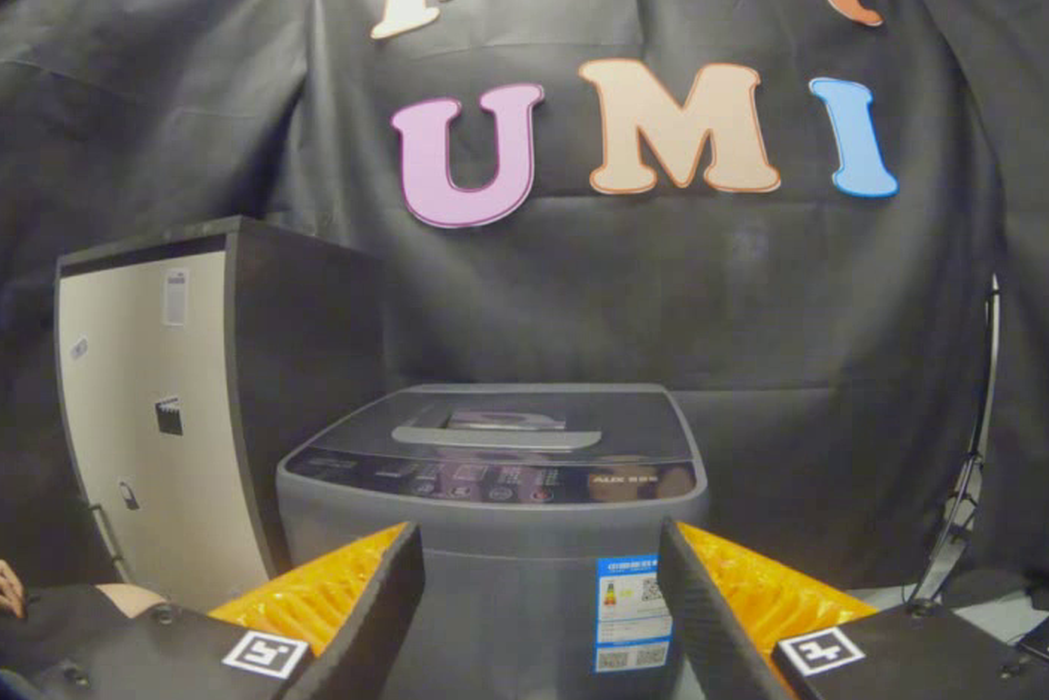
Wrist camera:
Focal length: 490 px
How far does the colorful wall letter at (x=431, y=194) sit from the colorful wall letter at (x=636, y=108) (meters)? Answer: 0.403 m.
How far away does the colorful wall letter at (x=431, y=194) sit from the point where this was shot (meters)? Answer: 0.836 m.
